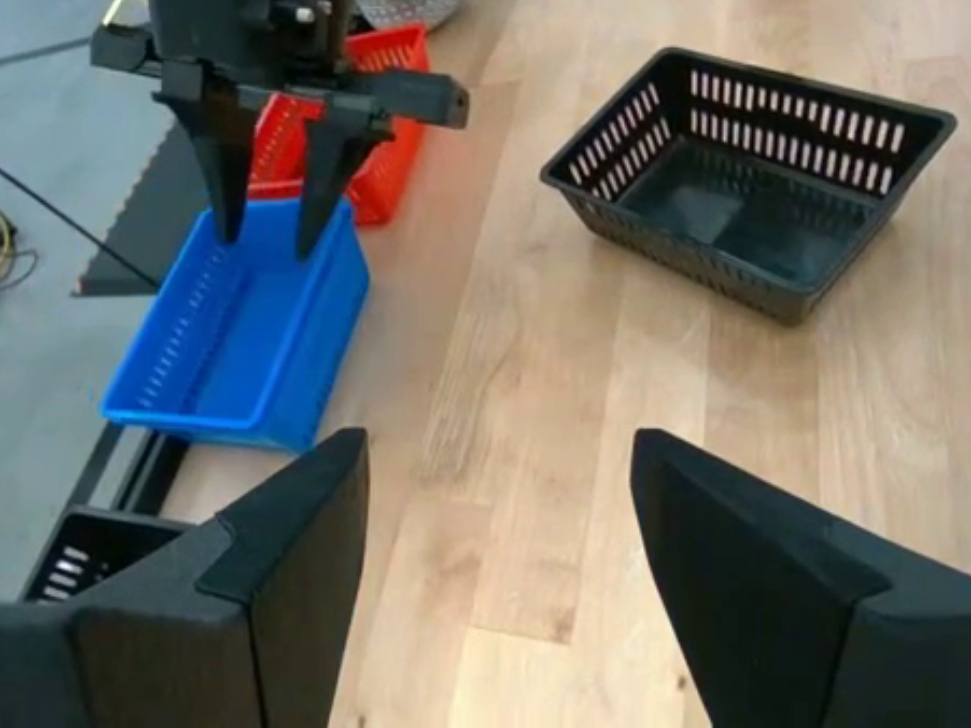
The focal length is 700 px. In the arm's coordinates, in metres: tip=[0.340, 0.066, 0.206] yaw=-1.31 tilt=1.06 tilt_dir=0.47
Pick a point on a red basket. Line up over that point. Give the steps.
Red basket: at (384, 175)
Where the gripper would land: (667, 720)
Error right in the image ≈ -0.115 m
Error up in the image ≈ 0.325 m
Image right, in the arm's axes = (cos(yaw), sin(yaw)) = (cos(-1.31), sin(-1.31)) = (0.258, -0.966)
Image up, in the arm's axes = (-sin(yaw), cos(yaw)) = (0.966, 0.258)
Move = error right · image right + error up · image up = -0.115 · (0.258, -0.966) + 0.325 · (0.966, 0.258) = (0.284, 0.195) m
New position = tip + move = (0.340, 0.066) + (0.284, 0.195) = (0.624, 0.261) m
Distance to move = √(0.284² + 0.195²) = 0.345 m
Lined up to begin with (within 0.02 m)? 0.345 ≥ 0.02, so no
